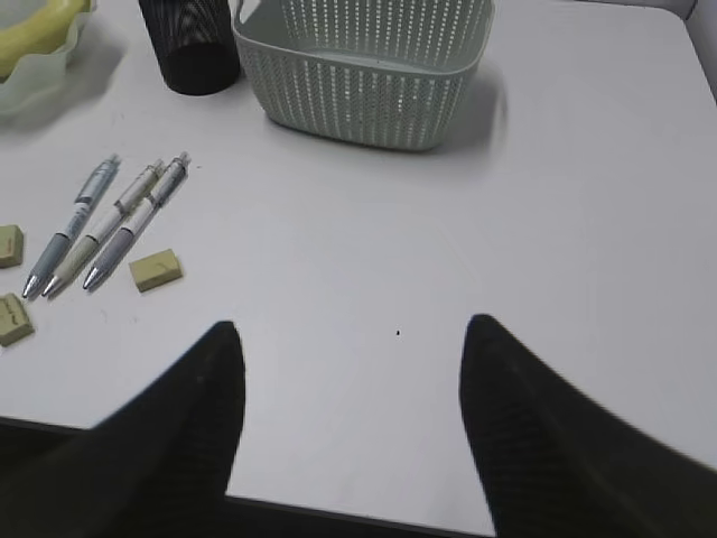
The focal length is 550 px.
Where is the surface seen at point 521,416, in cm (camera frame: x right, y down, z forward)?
(2.5, 2.6, 8.7)

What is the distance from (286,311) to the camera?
1.244 ft

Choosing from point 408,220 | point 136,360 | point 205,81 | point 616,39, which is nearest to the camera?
point 136,360

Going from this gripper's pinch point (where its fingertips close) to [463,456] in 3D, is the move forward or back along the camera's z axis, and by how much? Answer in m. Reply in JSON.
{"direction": "forward", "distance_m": 0.200}

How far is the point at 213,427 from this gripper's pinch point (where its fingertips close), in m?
0.036

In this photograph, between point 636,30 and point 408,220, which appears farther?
point 636,30

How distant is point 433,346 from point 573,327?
97mm

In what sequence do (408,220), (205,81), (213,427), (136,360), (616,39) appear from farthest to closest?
(616,39)
(205,81)
(408,220)
(136,360)
(213,427)

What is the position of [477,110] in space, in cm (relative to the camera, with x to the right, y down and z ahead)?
(10.8, -12.7, 50.8)

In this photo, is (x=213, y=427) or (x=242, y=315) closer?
(x=213, y=427)

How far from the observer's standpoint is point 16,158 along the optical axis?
465 millimetres

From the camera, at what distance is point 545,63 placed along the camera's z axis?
552 millimetres

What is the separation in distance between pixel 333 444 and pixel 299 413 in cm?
2.8

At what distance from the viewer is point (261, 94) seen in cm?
46.3

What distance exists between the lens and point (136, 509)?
0.062m

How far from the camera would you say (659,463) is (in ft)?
0.227

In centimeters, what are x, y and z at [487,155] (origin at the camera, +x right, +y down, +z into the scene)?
(10.9, -8.0, 47.4)

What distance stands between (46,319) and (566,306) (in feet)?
1.163

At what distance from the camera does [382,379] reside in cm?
34.9

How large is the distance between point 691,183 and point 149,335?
43.4 cm

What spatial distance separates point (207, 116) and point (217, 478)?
1.468ft

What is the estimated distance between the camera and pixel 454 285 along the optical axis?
1.288 feet

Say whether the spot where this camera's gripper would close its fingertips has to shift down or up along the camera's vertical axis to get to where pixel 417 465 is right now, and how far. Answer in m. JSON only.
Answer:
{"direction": "down", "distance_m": 0.099}

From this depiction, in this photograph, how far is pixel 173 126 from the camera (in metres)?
0.492

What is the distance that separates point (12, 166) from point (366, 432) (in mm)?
366

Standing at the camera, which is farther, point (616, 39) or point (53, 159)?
point (616, 39)

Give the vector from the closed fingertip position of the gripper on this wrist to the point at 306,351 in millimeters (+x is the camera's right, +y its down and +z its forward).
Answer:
(-35, 42, 240)
